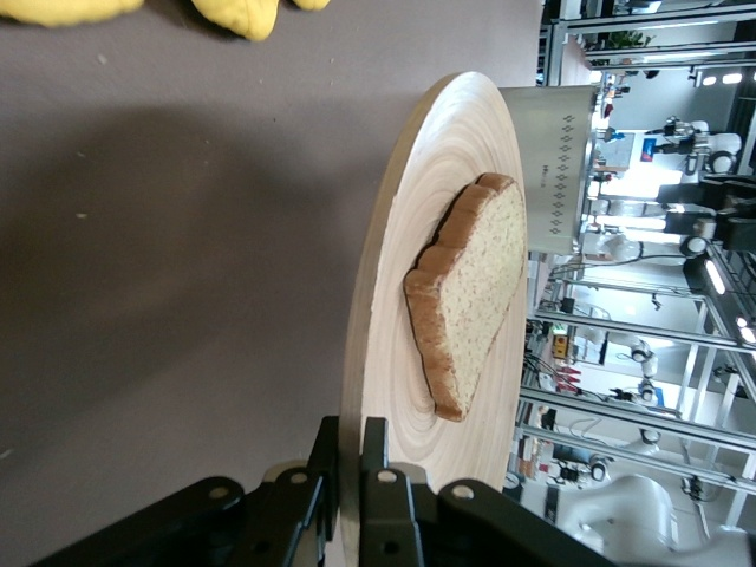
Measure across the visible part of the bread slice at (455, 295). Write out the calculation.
True size ≈ 13.2 cm
Edges: (425, 374), (503, 174)
Size in the image = √((503 - 425)² + (374 - 174)²) = 215 px
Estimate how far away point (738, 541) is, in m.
0.76
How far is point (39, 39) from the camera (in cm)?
16.9
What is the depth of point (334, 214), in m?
0.38
